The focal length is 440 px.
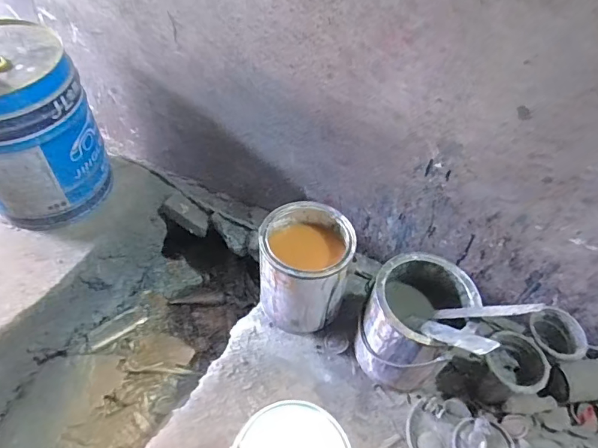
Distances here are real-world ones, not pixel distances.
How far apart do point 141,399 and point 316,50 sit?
0.819m

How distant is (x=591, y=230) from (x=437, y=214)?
238 millimetres

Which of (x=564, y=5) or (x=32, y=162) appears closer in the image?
(x=564, y=5)

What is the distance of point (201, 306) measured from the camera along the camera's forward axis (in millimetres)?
1195

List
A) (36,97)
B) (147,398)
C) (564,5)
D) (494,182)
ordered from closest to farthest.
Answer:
(564,5) → (494,182) → (36,97) → (147,398)

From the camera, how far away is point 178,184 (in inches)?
46.18

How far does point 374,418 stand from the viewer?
76.2 cm

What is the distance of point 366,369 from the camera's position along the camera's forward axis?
804 mm

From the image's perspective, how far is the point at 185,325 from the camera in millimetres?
1134

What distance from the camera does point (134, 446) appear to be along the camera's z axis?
92.8 centimetres

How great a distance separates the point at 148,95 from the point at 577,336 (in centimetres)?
98.5

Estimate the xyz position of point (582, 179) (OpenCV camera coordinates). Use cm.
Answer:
(41.1, -6.4, 63.7)

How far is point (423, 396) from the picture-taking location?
0.788 metres

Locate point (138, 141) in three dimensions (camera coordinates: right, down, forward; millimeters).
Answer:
(-419, -215, 1148)

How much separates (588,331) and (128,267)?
1.011m

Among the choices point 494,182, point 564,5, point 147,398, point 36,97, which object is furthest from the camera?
point 147,398

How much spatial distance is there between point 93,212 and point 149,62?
37.0 centimetres

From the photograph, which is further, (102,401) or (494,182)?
(102,401)

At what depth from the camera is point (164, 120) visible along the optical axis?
103.1cm

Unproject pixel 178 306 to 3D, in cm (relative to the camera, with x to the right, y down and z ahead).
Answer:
(-32.5, 22.5, 119.0)

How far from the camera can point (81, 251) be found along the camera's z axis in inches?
38.86

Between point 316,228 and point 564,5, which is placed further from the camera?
point 316,228

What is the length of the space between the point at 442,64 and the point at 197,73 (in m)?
0.483
